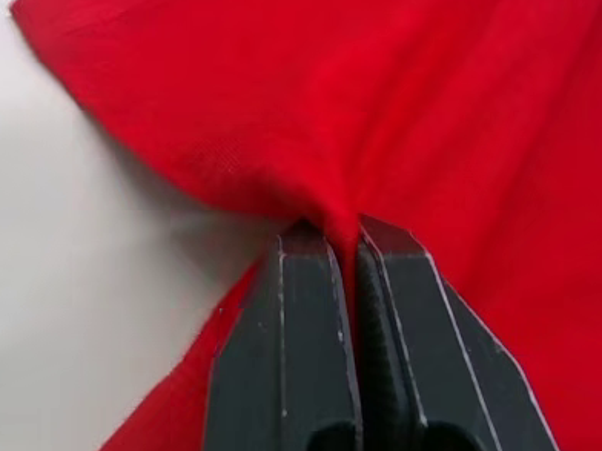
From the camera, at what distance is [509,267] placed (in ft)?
0.361

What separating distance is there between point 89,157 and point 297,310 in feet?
0.234

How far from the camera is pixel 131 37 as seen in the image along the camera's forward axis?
5.18 inches

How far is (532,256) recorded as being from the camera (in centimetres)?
11.1

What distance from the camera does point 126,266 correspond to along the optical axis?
10.9 centimetres

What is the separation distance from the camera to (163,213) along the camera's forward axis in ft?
0.371

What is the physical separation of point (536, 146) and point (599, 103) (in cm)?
2.3

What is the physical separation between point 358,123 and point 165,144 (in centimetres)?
3.7

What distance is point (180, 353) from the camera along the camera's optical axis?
0.101 meters

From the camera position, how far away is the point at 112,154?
0.394 ft

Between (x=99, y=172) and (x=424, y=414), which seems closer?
(x=424, y=414)

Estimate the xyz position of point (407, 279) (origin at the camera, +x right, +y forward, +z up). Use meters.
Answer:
(0.012, 0.072, -0.006)

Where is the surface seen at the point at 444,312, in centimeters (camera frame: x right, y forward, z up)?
(1.6, 6.9, -1.0)

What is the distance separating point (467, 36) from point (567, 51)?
2.4cm

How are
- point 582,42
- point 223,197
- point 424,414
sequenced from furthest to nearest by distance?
point 582,42
point 223,197
point 424,414

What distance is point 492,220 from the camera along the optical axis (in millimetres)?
112

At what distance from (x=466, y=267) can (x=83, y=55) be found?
9.1cm

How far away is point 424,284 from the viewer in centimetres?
7.1

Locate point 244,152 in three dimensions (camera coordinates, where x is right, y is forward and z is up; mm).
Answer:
(-9, 97, 12)

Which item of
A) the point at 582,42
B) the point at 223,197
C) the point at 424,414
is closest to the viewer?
the point at 424,414

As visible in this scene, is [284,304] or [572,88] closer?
[284,304]

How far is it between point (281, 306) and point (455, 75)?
0.079 meters

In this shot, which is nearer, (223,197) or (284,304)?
(284,304)
